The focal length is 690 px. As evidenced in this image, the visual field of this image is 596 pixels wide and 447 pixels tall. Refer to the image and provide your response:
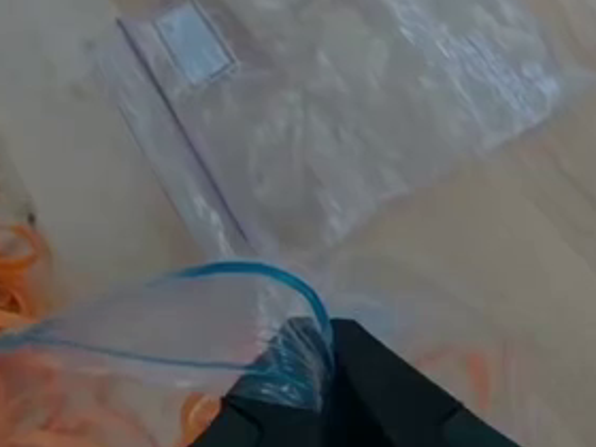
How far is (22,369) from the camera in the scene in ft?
0.942

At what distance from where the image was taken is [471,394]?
0.821 feet

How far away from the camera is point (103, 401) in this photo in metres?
0.277

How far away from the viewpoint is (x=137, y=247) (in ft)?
0.981

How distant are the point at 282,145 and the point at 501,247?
10.0 cm

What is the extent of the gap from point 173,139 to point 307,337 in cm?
23.5

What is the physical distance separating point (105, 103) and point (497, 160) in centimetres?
18.3

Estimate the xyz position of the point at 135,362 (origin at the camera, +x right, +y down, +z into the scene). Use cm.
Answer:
(-6.8, 5.8, 28.0)

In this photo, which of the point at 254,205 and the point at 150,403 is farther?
the point at 254,205

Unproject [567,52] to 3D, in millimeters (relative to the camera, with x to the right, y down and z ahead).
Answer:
(108, -69, 287)

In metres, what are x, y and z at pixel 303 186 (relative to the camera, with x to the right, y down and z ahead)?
(0.001, -0.016, 0.292)

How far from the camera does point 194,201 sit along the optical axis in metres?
0.301

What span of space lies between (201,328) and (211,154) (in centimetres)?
7.9

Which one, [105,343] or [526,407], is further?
[105,343]

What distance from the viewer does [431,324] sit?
0.261m

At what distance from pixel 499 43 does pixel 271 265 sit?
13.3cm

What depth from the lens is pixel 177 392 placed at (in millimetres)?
272

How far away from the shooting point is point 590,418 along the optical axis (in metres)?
0.240

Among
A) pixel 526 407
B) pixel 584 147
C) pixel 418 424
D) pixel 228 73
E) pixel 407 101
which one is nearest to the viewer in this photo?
pixel 418 424

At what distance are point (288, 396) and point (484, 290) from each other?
0.200m

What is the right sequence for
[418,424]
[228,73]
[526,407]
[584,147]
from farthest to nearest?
[228,73] > [584,147] > [526,407] > [418,424]

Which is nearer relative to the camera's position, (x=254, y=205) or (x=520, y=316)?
(x=520, y=316)

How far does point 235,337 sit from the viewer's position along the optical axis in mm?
276
